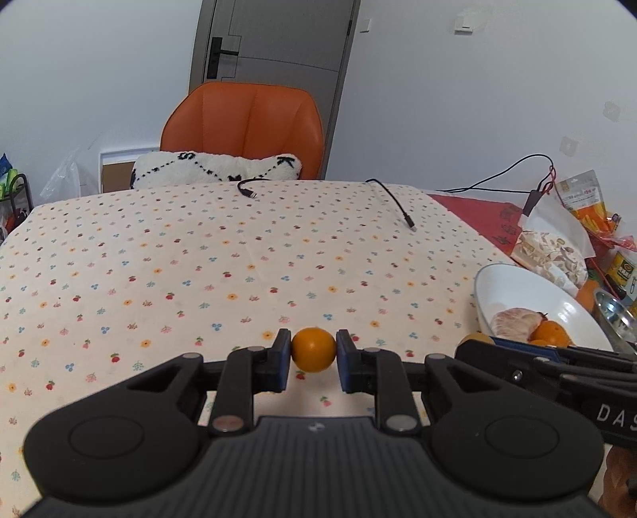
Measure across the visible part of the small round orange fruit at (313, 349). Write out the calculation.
Real size ≈ 2.2 cm
Endpoints: (313, 327), (313, 372)
Apparent size = 372 - 327 = 45 px
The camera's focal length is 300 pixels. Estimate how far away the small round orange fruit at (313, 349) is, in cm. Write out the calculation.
Depth = focal length × real size / apparent size = 300 × 2.2 / 45 = 14.7 cm
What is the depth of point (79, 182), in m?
1.025
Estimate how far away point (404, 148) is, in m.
1.214
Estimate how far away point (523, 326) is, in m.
0.211
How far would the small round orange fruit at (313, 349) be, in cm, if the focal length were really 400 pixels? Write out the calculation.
Depth = focal length × real size / apparent size = 400 × 2.2 / 45 = 19.6 cm
